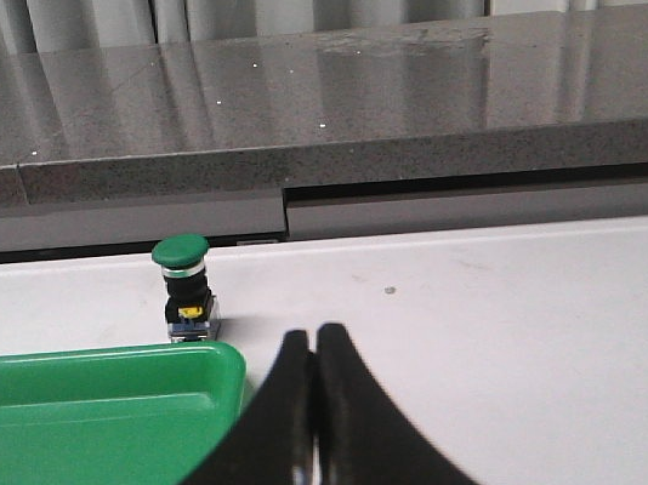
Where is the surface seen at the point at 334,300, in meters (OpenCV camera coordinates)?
(0.008, 0.045, 0.475)

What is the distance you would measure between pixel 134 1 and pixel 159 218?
2.139ft

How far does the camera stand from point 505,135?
1.663 feet

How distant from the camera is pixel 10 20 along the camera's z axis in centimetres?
105.5

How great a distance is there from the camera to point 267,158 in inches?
20.24

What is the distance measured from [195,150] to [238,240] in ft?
0.331

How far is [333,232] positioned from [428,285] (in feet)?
0.402

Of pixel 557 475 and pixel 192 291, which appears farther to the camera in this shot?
pixel 192 291

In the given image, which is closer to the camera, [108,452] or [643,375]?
[108,452]

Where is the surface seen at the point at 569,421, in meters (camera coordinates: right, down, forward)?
(0.140, 0.102, 0.354)

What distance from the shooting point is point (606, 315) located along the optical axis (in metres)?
0.435

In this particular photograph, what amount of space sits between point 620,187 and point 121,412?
1.506ft

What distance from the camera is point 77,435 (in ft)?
1.205

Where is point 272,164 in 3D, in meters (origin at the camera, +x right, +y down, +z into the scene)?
(-0.045, -0.068, 0.517)

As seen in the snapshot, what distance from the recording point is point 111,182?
1.711 feet

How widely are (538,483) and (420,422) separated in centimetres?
6.9

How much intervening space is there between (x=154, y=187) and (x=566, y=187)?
0.371 metres

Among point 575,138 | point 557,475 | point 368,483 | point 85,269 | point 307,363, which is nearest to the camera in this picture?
point 368,483

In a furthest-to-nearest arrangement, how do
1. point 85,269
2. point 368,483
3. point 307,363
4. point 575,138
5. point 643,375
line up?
point 85,269, point 575,138, point 643,375, point 307,363, point 368,483

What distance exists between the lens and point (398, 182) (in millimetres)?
551

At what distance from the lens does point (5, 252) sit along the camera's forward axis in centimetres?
57.0

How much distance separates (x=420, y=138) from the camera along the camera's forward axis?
508 millimetres

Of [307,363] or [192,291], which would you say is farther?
[192,291]
